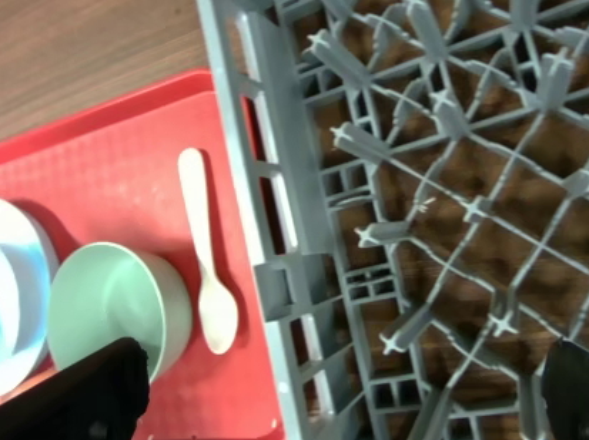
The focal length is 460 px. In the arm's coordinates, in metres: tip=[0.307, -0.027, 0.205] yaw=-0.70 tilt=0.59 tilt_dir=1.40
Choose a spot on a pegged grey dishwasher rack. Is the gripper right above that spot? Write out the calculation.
Pegged grey dishwasher rack: at (491, 151)
Going straight down, the gripper lands at: (448, 272)
Offset right in the picture ≈ 0.026 m
Offset up in the picture ≈ 0.075 m
Picture right, in the arm's axes = (cos(yaw), sin(yaw)) = (cos(-0.70), sin(-0.70)) = (0.765, -0.644)
Picture up, in the arm's axes = (-sin(yaw), cos(yaw)) = (0.644, 0.765)
Move = offset right × picture right + offset up × picture up = 0.026 × (0.765, -0.644) + 0.075 × (0.644, 0.765) = (0.068, 0.041) m
Target = tip + move = (0.307, -0.027) + (0.068, 0.041) = (0.375, 0.014) m
Length of the move = √(0.068² + 0.041²) = 0.079 m
Lined up (within 0.02 m)? 0.079 ≥ 0.02, so no
